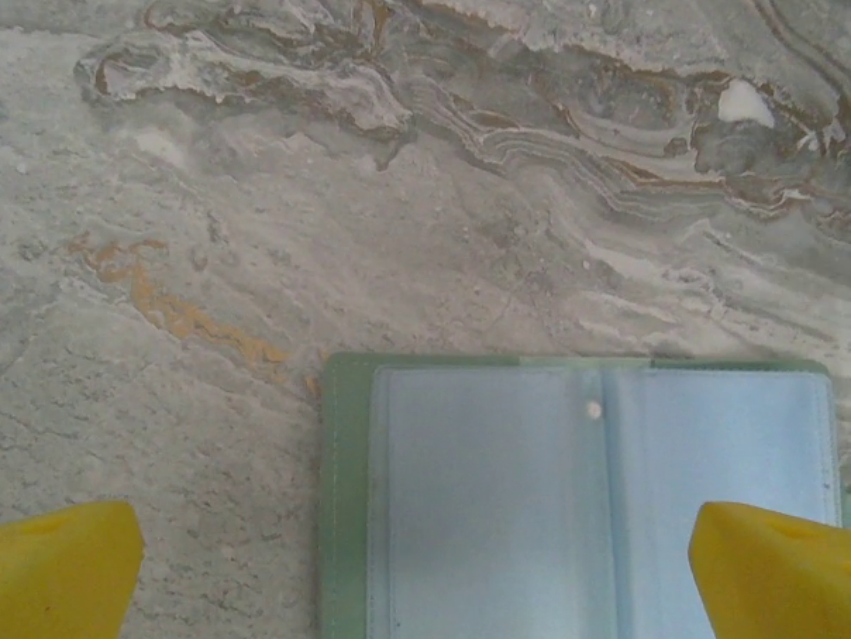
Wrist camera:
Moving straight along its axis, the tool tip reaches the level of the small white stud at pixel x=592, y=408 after 7 centimeters.
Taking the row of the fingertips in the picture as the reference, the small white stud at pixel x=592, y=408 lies above it.
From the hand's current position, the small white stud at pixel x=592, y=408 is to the right.
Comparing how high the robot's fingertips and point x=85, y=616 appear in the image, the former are higher.
